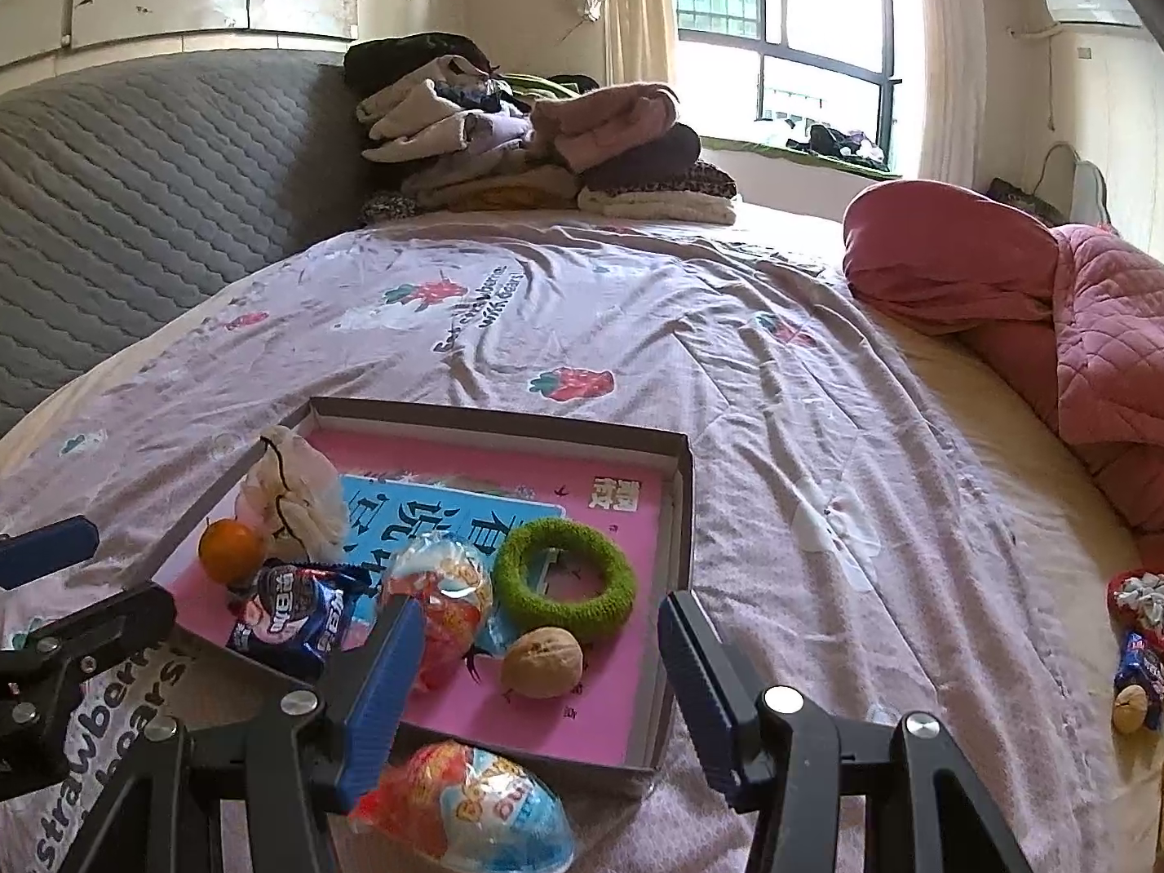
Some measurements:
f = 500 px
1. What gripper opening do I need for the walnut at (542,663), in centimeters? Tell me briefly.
For the walnut at (542,663), the width is 3.3cm.
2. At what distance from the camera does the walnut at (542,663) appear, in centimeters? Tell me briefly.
The walnut at (542,663) appears at a camera distance of 19.3cm.
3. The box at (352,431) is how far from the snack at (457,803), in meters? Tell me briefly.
Going straight from the snack at (457,803) to the box at (352,431) covers 0.317m.
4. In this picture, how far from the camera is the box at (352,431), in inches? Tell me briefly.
The camera is separated from the box at (352,431) by 15.2in.
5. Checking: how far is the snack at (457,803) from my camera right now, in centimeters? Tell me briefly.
Along the camera's viewing axis, the snack at (457,803) is 13.0cm out.
